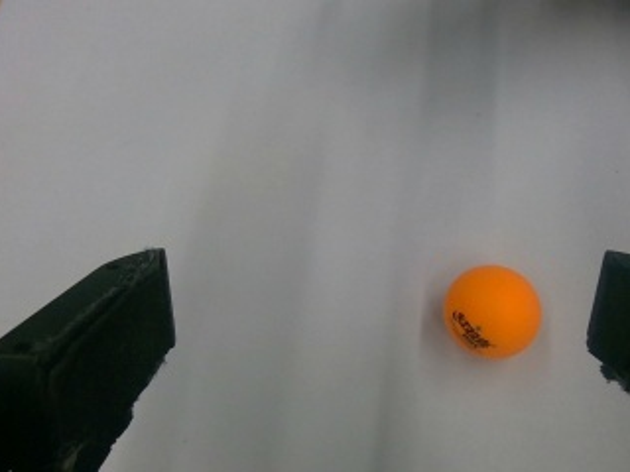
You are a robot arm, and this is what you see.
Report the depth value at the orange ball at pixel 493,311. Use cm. around 16.6 centimeters
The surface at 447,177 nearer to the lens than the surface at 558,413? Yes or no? no
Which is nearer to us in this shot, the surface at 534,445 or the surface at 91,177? the surface at 534,445
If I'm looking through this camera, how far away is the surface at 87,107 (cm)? around 30.6 centimeters
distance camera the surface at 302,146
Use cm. around 25.8 centimeters
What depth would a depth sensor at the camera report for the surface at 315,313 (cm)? around 22.2 centimeters
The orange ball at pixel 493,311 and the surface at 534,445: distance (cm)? around 6.8 centimeters
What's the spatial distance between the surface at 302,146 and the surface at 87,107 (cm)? around 16.1 centimeters
